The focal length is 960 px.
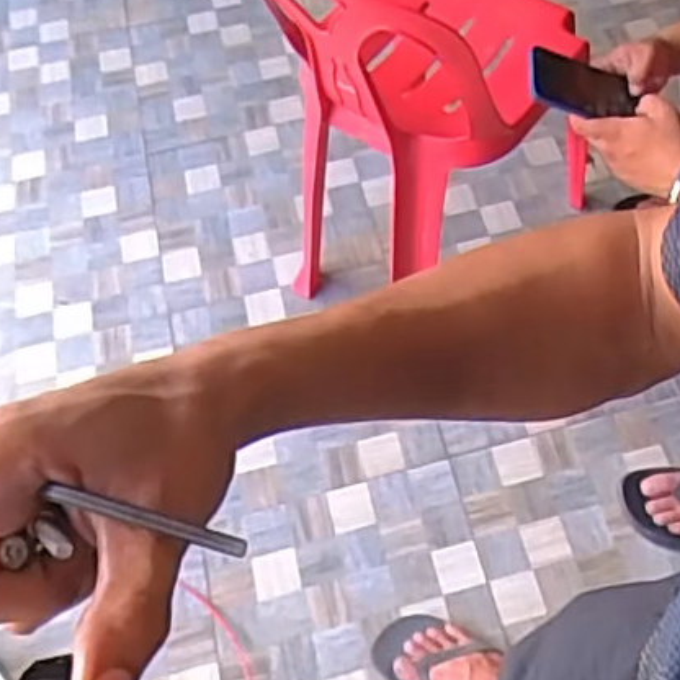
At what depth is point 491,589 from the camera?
145.2cm

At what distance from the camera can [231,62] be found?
208.5cm

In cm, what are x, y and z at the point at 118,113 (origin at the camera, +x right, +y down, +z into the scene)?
(-46.3, -47.8, 201.6)

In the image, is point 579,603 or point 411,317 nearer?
point 411,317

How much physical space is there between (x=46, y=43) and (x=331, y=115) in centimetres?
107.8

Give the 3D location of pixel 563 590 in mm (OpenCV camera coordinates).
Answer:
(328, 361, 1444)

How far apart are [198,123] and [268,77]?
0.611 ft

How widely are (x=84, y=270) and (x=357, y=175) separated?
1.769ft

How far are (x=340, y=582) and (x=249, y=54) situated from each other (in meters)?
1.167

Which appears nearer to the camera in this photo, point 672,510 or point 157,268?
point 672,510

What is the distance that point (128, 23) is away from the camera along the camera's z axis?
7.147ft

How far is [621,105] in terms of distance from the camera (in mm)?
1158

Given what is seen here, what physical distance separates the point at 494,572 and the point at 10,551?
4.013 ft

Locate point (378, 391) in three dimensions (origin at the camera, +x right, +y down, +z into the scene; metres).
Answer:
(0.016, 0.020, 0.405)

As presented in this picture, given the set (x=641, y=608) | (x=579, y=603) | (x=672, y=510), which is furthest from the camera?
(x=672, y=510)

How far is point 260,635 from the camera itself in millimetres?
1462

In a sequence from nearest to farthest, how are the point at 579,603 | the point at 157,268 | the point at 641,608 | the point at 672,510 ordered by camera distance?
1. the point at 641,608
2. the point at 579,603
3. the point at 672,510
4. the point at 157,268

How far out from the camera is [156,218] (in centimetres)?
187.1

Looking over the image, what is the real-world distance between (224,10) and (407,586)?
1354 mm

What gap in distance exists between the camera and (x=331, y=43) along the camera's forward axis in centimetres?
118.9

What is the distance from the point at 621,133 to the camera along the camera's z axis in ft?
3.621

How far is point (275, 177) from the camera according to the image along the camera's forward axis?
1.902 m
